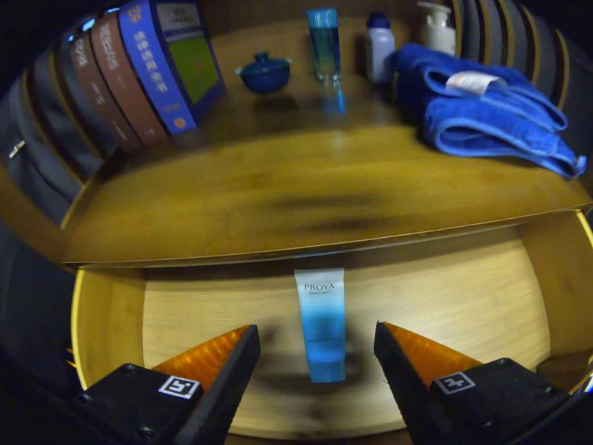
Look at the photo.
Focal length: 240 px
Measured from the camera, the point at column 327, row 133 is 19.3 cm away.
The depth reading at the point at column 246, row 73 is 24.3 cm.
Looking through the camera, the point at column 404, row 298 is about 20.5 cm away.
